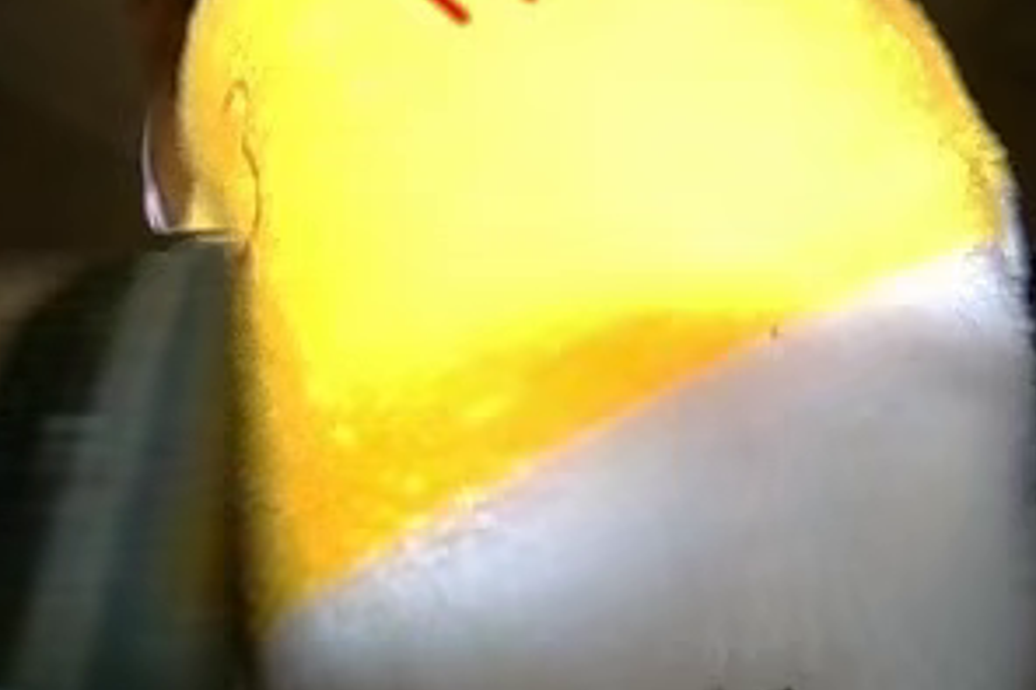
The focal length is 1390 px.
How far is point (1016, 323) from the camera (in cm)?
7.5
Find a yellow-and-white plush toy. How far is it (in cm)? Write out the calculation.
Position in the image: (607, 180)
Edges: (257, 435), (1035, 369)
Size in pixels = √((1035 - 257)² + (435 - 369)²) = 781 px
Real size ≈ 4.3 cm
Distance = focal length · real size / size in pixels = 1390 · 4.3 / 781 = 7.7 cm
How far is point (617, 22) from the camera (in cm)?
8.0
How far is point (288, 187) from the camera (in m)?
0.09
